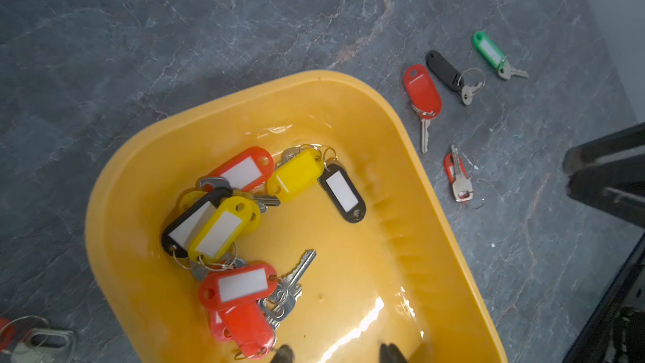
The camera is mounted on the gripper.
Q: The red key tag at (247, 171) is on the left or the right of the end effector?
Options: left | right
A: left
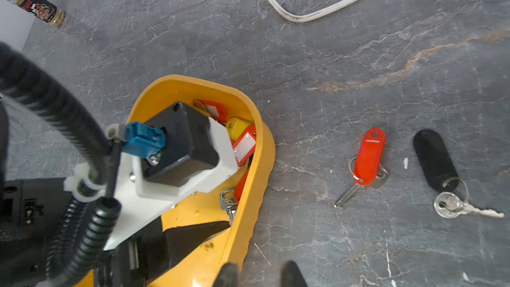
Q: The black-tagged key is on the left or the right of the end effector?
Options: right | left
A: right
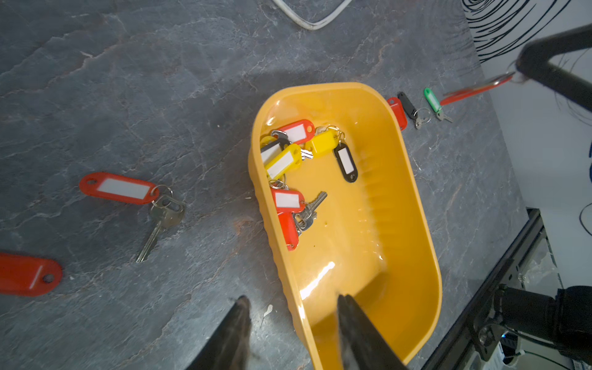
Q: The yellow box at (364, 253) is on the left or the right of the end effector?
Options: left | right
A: right
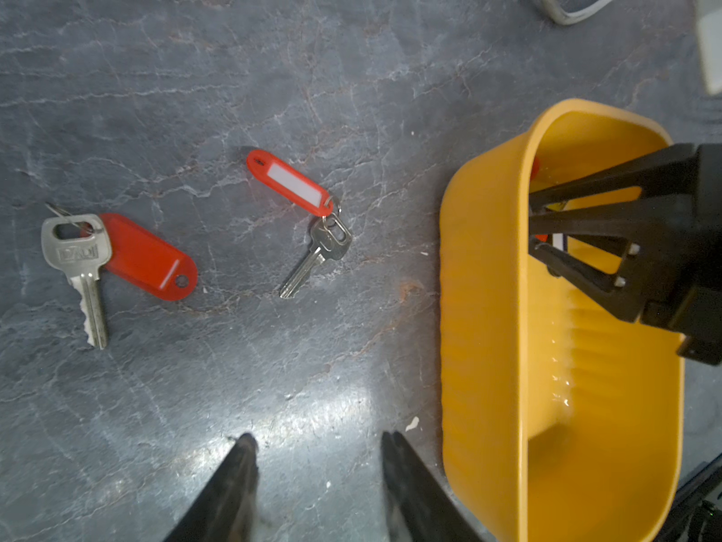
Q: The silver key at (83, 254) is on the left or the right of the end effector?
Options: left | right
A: left
